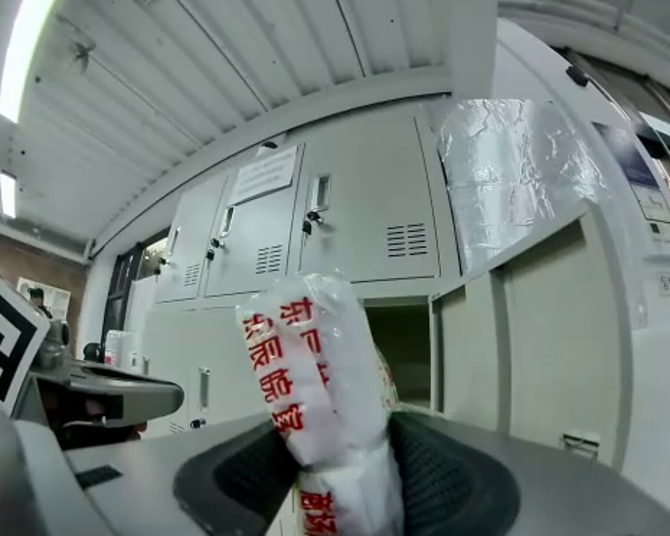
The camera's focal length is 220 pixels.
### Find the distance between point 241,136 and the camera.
Approx. 1490 mm

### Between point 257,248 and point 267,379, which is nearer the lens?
Point 267,379

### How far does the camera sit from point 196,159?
Approx. 1654 mm

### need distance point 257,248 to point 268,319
Approx. 441 mm

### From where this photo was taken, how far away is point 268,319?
Approx. 88 mm

